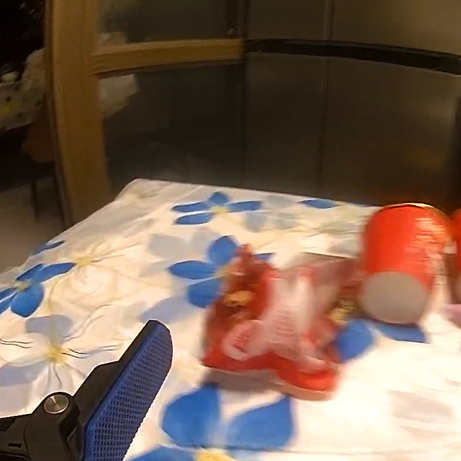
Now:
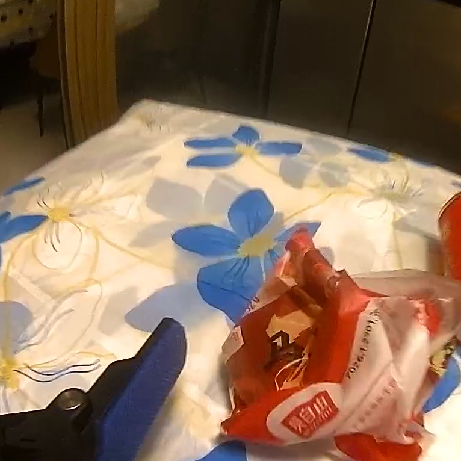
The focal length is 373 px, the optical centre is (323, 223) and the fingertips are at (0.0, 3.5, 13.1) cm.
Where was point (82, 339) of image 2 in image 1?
[109, 332]
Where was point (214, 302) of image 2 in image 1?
[198, 303]
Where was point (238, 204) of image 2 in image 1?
[214, 246]
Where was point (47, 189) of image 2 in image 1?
[70, 247]
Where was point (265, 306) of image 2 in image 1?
[225, 292]
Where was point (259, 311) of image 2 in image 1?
[222, 295]
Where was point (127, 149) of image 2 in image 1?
[128, 216]
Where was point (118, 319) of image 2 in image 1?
[133, 319]
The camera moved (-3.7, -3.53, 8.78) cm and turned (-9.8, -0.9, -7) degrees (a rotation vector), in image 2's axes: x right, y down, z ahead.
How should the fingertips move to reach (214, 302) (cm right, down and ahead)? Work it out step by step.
Match in image 1: (198, 303)
Lens distortion: small
Without the rotation = (198, 303) rotated by (9.8, 0.9, 7) degrees = (202, 223)
Parallax in y = 223 - 302 = -79 px
Pixels from centre = 223 - 223 = 0 px
Depth = (focal length · move down - pixels from centre · move ahead) / parallax = (373 · (-3.53) - 0 · 8.78) / (-79) = (-1316.69 - 0) / (-79) = -1316.69 / (-79) = 16.7 cm
Right of the camera ≈ -5.1 cm
Down from the camera ≈ 3.7 cm
From the fingertips = (right, down, depth) - fingertips = (-5.1, 3.7, 16.7) - (0.0, 3.5, 13.1) = (-5.1, 0.2, 3.6) cm
Is that point where the fingertips would close? no
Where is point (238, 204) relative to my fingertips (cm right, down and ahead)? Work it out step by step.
Match in image 1: (214, 246)
Lens distortion: small
Without the rotation = (214, 246) rotated by (9.8, 0.9, 7) degrees = (221, 169)
Parallax in y = 169 - 204 = -35 px
Pixels from centre = 169 - 223 = -54 px
Depth = (focal length · move down - pixels from centre · move ahead) / parallax = (373 · (-3.53) - (-54) · 8.78) / (-35) = (-1316.69 - (-474.12)) / (-35) = -842.57 / (-35) = 24.1 cm
Right of the camera ≈ -5.7 cm
Down from the camera ≈ -1.3 cm
From the fingertips = (right, down, depth) - fingertips = (-5.7, -1.3, 24.1) - (0.0, 3.5, 13.1) = (-5.7, -4.8, 11.0) cm
Is that point where the fingertips would close? no
